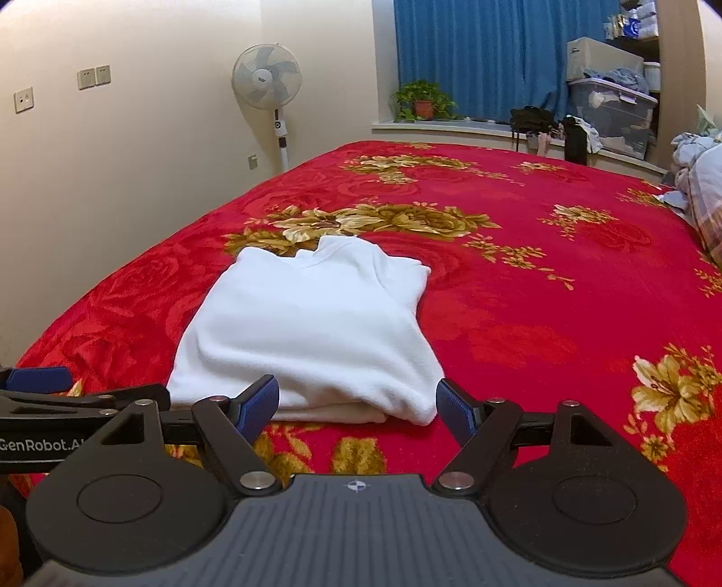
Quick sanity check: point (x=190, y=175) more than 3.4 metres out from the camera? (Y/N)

N

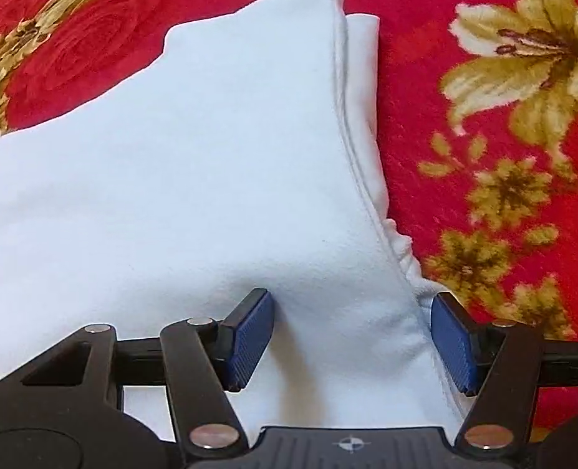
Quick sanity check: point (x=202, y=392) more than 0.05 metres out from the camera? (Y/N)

Y

